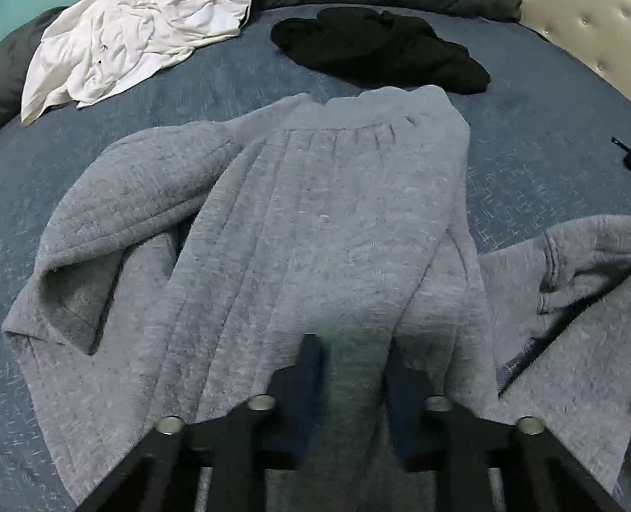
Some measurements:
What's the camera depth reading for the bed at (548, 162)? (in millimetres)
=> 272 millimeters.
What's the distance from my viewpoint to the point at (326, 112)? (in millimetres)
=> 218 millimeters.
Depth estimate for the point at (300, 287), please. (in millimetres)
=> 140 millimeters.
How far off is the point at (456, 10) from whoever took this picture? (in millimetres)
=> 550 millimeters.
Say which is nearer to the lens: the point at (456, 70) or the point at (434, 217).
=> The point at (434, 217).
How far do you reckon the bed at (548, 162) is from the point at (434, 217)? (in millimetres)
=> 272 millimeters.
